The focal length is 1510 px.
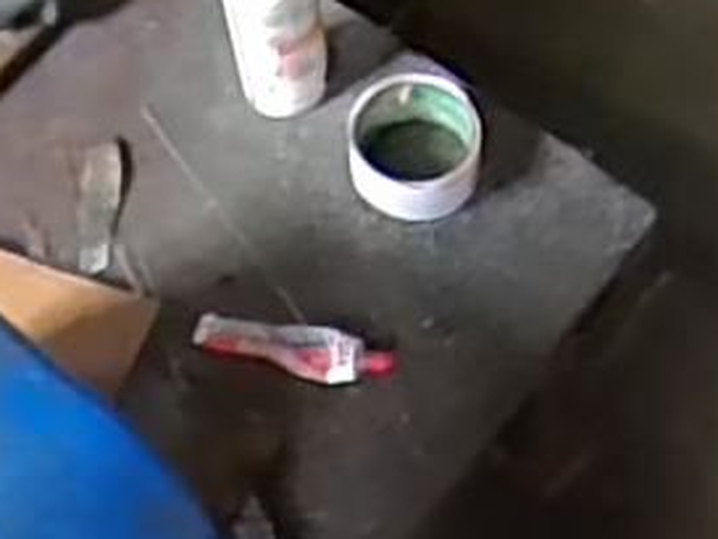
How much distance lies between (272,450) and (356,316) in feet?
0.341

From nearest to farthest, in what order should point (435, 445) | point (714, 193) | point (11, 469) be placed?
point (11, 469) → point (435, 445) → point (714, 193)

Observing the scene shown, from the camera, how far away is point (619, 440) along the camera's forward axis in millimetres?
1327

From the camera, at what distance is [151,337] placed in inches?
37.50

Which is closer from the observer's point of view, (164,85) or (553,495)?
(164,85)

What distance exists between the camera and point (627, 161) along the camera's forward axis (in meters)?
1.580

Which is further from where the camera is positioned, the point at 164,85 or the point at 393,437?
the point at 164,85

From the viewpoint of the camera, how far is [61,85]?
1.069 m

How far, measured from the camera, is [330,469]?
0.909 m

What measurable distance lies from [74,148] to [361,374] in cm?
27.2

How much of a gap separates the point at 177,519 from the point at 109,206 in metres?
0.365

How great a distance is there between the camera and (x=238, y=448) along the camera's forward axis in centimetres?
89.9

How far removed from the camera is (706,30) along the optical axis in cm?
154.6

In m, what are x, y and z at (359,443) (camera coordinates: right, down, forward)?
(0.000, 0.106, 0.914)

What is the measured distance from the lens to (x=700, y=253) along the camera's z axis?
151.7 centimetres

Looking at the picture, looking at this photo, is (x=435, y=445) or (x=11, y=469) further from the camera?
(x=435, y=445)

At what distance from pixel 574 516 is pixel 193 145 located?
0.526m

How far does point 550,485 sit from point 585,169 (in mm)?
429

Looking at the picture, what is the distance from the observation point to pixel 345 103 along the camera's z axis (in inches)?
40.22

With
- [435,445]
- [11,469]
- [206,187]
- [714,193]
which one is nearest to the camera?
[11,469]

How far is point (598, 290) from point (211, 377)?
0.808ft

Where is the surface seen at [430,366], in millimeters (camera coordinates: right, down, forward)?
(43, 60, 923)

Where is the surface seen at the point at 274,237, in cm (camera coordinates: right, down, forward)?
(-5.5, -2.0, 98.1)
